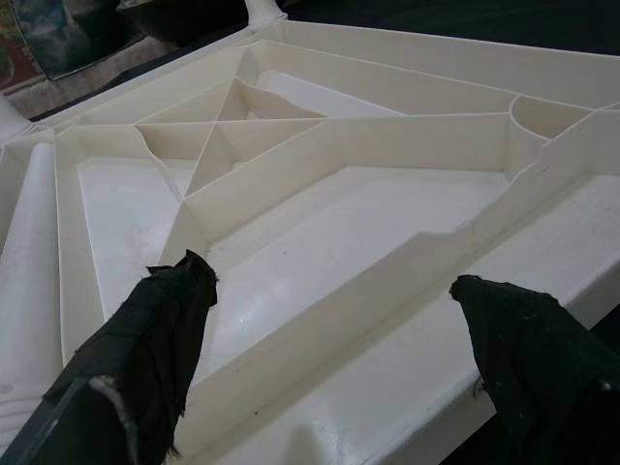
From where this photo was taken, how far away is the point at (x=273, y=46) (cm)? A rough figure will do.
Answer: About 42 cm.
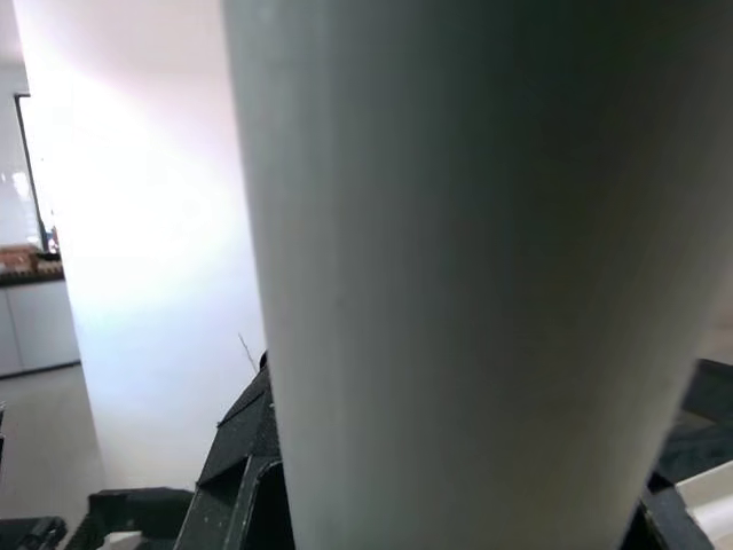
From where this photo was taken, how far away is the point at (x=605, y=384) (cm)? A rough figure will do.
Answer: About 5 cm.
